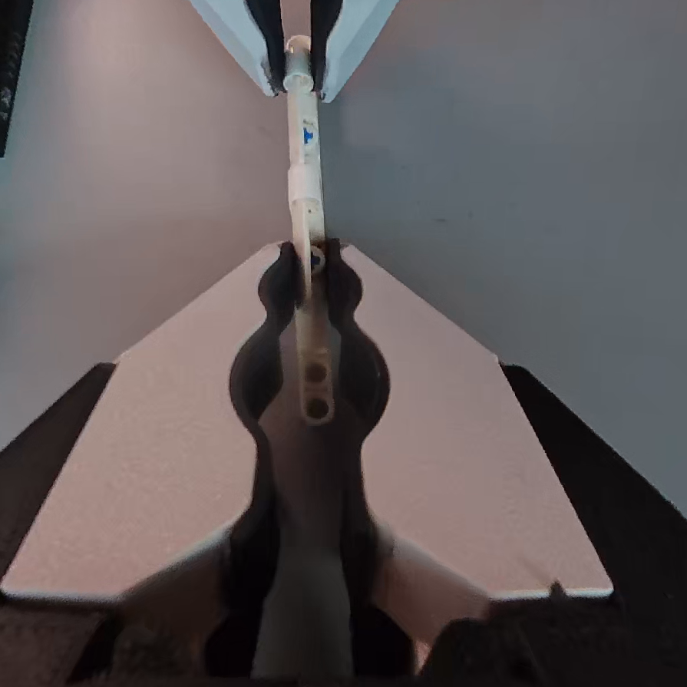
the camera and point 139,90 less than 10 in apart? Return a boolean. true
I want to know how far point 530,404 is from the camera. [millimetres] 91 mm
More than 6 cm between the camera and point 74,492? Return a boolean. true
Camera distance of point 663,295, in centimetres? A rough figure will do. 15 cm
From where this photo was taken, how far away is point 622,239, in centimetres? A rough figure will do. 15 cm
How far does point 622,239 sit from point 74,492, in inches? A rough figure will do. 5 in
